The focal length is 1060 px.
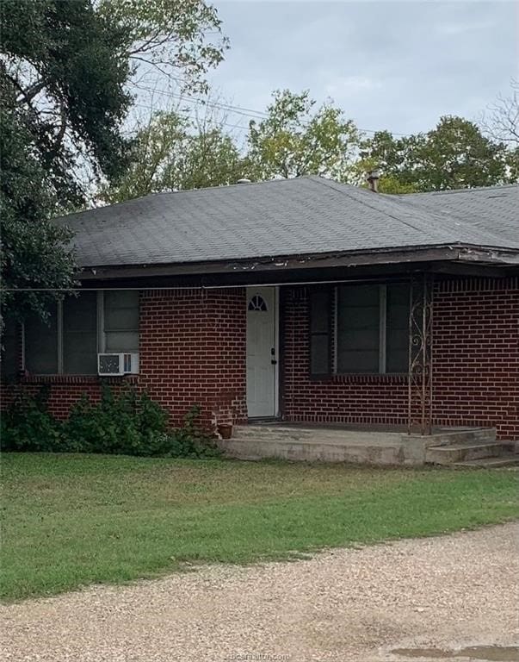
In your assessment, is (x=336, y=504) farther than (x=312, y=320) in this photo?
No

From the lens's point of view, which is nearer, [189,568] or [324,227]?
[189,568]

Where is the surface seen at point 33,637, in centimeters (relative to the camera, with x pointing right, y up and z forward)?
(-127, -173, 600)

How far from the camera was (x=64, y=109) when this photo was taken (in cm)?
1888

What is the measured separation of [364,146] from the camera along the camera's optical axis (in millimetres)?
47406

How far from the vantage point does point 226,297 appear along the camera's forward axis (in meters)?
16.0

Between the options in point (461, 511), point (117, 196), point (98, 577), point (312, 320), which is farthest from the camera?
point (117, 196)

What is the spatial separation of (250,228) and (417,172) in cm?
3282

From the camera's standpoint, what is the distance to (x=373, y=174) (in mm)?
21484

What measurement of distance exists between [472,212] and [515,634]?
12411mm

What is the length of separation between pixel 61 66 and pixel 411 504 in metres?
10.6

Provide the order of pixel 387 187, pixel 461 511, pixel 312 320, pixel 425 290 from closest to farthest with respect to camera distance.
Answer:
1. pixel 461 511
2. pixel 425 290
3. pixel 312 320
4. pixel 387 187

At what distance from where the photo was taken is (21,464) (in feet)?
46.5

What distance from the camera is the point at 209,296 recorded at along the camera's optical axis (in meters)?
15.8

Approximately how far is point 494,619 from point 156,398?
10198 mm

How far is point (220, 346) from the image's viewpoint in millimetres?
15906

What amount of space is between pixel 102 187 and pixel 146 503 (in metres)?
23.2

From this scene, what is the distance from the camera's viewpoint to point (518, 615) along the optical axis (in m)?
6.64

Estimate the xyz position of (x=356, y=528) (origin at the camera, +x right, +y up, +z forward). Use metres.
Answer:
(0.85, -1.72, 9.27)

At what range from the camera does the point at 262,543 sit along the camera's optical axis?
28.1 feet

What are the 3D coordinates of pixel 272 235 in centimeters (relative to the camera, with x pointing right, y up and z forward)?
(19, 139, 1561)

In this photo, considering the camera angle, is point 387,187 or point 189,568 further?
point 387,187

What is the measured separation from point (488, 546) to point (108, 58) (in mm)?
12096
